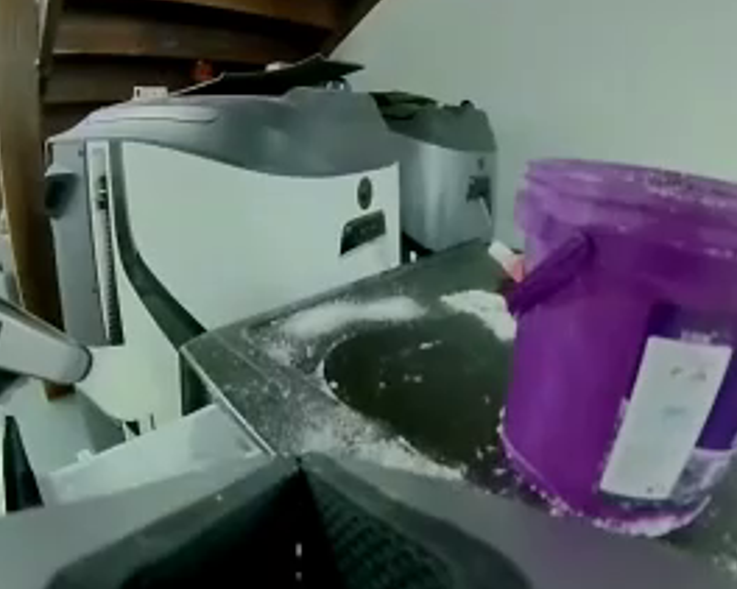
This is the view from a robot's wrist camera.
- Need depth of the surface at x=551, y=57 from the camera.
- 49.0 in.
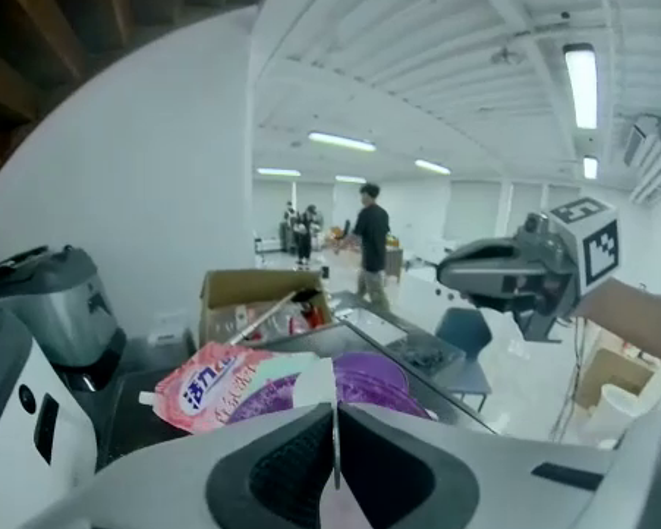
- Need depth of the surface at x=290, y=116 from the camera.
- 115.8 in.
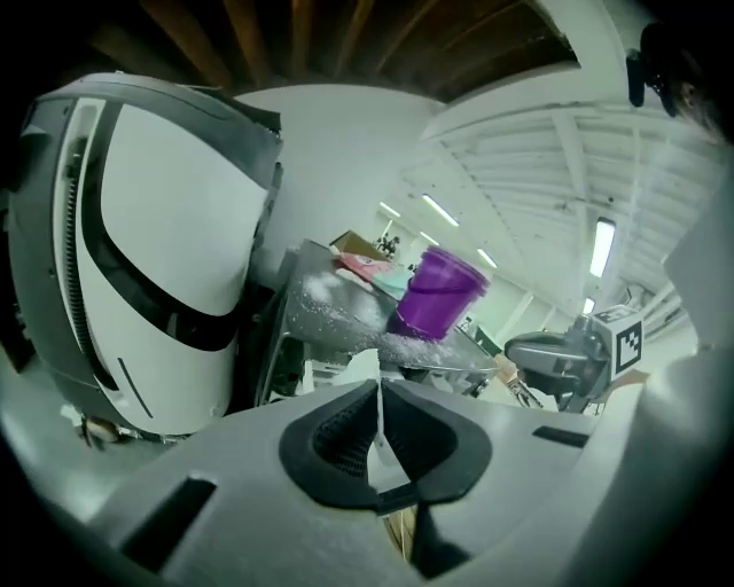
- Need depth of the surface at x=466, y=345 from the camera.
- 17.8 in.
